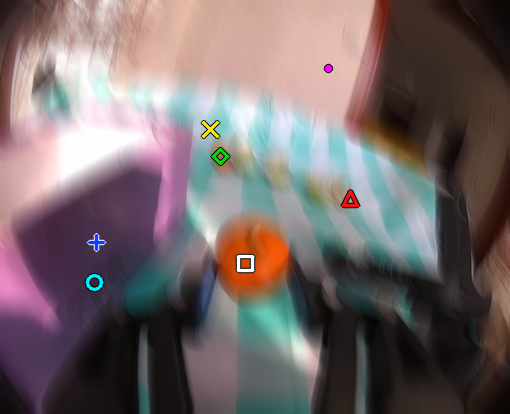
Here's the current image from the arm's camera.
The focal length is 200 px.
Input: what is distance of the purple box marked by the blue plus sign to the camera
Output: It's roughly 8.2 centimetres from the lens.
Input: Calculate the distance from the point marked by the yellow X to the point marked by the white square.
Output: Straight line: 43.1 centimetres.
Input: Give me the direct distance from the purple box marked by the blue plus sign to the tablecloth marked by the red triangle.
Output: My estimate is 46.0 centimetres.
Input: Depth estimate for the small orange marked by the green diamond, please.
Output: 41.2 centimetres, roughly.
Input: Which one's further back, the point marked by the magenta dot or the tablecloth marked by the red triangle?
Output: The farther one is the point marked by the magenta dot.
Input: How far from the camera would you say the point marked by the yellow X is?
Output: Maybe 45.0 centimetres.
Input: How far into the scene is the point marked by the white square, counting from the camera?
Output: Roughly 10.0 centimetres from the viewpoint.
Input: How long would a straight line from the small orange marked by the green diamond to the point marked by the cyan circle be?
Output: My estimate is 36.5 centimetres.
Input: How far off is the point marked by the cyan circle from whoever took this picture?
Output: 8.5 centimetres, roughly.
